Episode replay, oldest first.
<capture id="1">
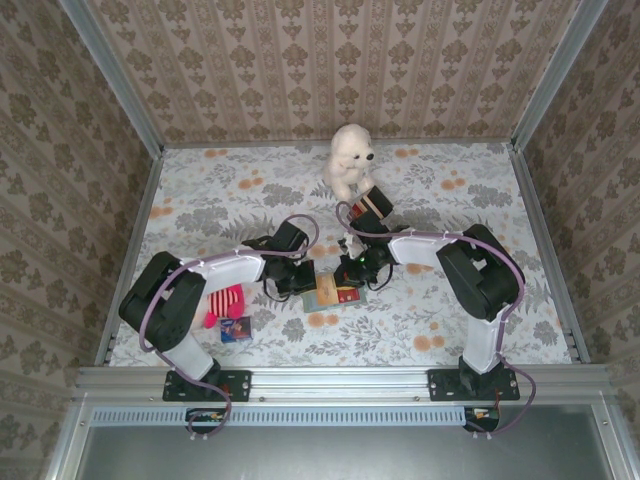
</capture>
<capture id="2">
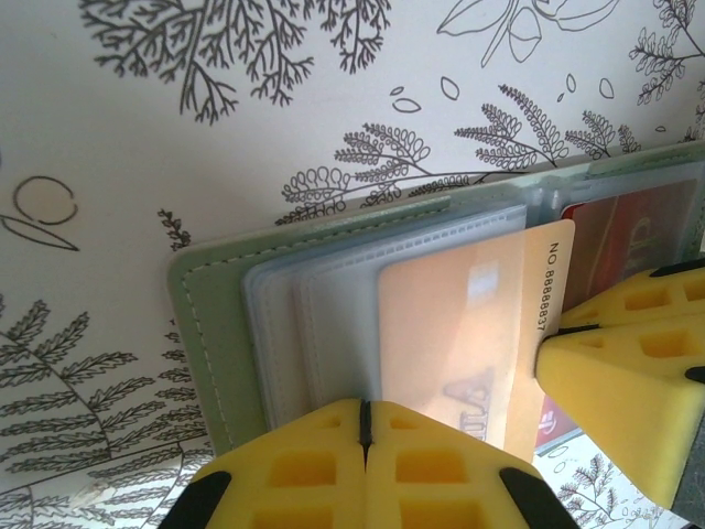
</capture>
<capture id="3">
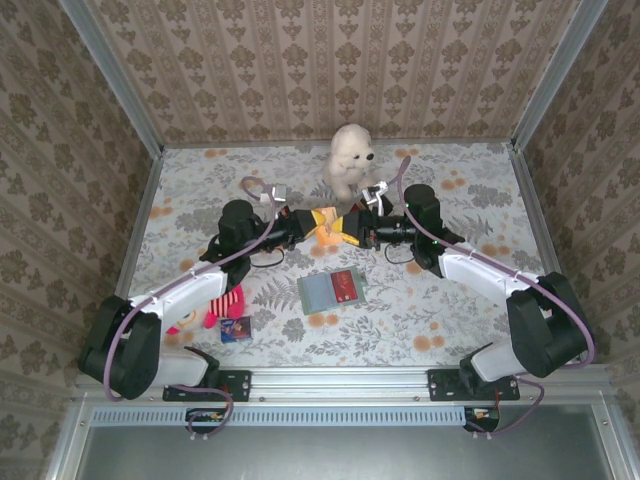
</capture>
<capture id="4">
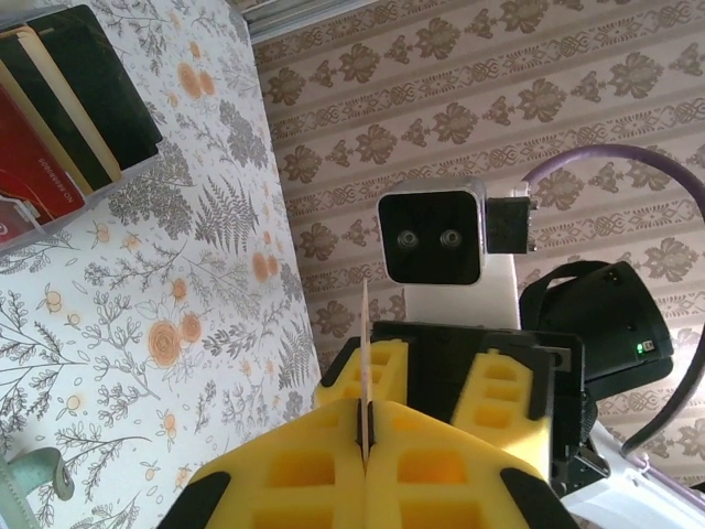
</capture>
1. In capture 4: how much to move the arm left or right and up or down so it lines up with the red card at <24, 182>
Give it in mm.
Roughly 183 millimeters to the left and 11 millimeters up.
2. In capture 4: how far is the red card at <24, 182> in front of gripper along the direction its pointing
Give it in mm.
158 millimeters.
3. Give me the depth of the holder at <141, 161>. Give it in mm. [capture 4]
It's about 294 millimeters away.
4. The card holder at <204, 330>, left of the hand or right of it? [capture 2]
Left!
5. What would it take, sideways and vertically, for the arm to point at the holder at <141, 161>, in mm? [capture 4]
Translate 151 millimeters to the left and 8 millimeters up.
